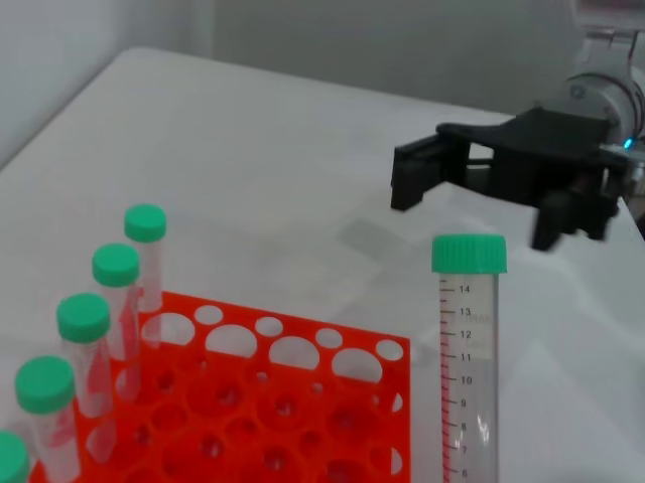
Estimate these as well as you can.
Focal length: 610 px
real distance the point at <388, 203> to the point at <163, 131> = 24 centimeters
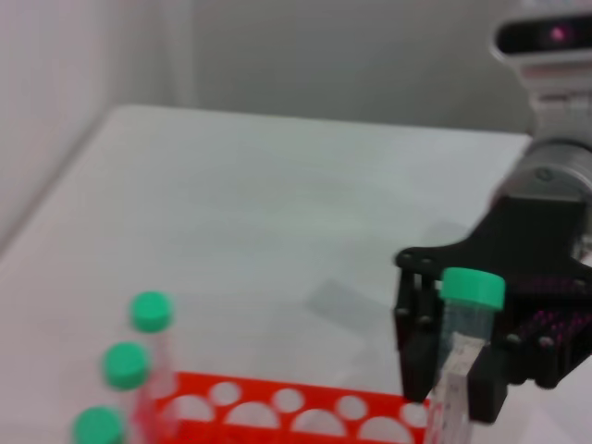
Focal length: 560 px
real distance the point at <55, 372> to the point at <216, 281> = 14 centimeters
